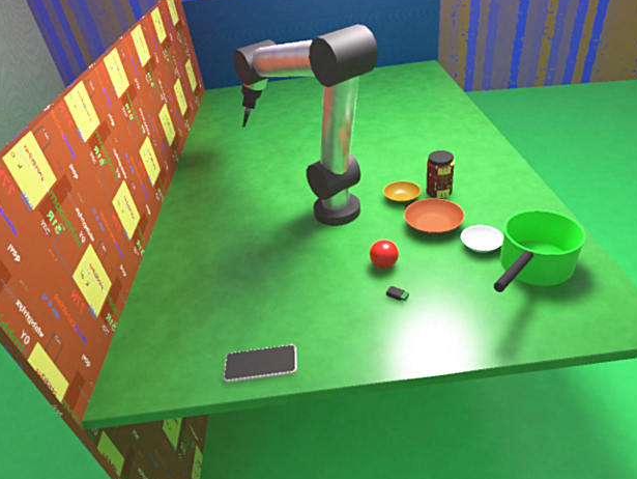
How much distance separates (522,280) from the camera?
1067 mm

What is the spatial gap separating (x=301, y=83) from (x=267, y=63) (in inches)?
42.34

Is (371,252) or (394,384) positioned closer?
(394,384)

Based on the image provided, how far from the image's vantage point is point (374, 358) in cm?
94.6

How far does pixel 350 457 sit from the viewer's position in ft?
5.001

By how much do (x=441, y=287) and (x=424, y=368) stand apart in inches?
9.36

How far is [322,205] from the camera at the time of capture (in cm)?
135.9

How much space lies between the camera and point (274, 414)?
1.688m

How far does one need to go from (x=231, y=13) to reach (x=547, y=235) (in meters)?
1.778

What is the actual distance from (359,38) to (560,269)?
66.8 centimetres

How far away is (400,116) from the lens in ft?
6.173

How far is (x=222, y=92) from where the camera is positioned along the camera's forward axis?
92.59 inches

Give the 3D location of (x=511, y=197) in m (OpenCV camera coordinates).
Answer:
(0.560, -0.121, 1.343)

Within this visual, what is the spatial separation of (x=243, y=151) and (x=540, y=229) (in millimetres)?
1094

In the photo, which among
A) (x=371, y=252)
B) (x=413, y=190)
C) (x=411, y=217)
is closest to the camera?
(x=371, y=252)

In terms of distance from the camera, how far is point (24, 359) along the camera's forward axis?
0.778 m

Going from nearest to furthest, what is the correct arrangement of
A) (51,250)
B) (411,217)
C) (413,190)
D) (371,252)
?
(51,250) < (371,252) < (411,217) < (413,190)

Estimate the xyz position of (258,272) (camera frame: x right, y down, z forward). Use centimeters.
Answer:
(-15.4, 8.5, 120.8)

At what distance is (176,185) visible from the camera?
1636 mm

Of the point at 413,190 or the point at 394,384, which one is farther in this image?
the point at 413,190

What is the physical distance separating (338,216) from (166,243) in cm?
50.6

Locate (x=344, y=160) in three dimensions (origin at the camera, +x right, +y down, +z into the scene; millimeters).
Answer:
(69, -207, 1225)
